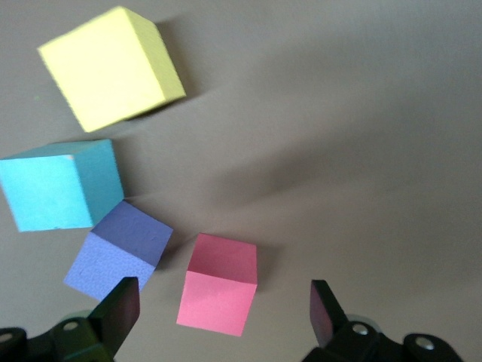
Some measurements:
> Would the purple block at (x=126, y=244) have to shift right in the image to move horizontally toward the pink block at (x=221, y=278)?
Yes
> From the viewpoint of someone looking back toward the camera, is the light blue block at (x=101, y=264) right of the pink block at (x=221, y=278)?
Yes
